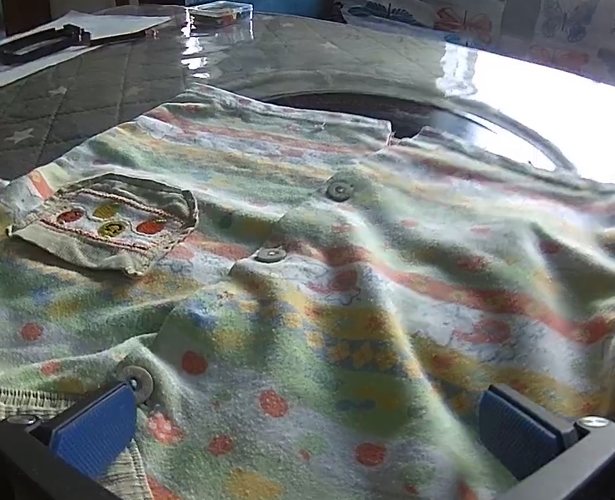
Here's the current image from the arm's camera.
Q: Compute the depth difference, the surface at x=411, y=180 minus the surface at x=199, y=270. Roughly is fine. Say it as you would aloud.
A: eight centimetres
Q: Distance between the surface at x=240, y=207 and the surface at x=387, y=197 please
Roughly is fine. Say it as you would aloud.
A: eight centimetres
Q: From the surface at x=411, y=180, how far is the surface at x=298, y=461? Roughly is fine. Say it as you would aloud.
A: nineteen centimetres
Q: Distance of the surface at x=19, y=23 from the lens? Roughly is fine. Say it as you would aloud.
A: two hundred fifty-nine centimetres
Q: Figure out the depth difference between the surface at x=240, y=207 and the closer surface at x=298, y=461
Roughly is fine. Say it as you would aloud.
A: eleven centimetres
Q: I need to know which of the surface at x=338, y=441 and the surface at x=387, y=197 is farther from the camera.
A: the surface at x=387, y=197
